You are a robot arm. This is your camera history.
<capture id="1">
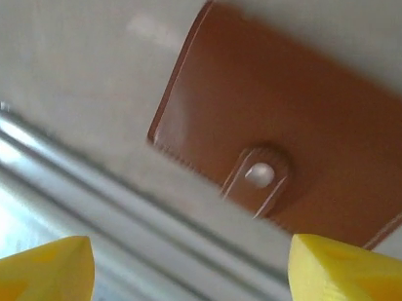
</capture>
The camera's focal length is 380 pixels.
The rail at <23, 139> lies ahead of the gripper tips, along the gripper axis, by 14.3 cm.
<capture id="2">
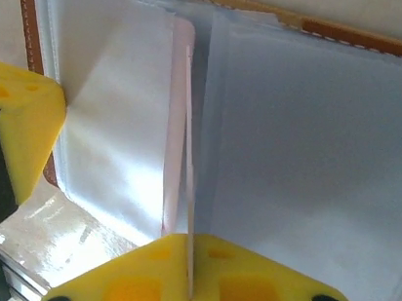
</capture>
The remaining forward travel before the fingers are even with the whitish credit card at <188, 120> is 3.1 cm.
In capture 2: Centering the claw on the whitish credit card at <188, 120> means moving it 0.0 cm to the left and 2.1 cm up.
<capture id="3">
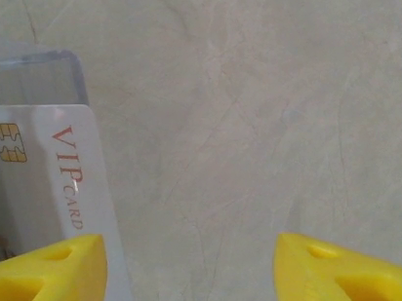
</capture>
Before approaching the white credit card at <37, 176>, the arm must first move 4.1 cm to the left and 1.1 cm up.
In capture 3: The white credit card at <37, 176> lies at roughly 10.3 cm from the camera.
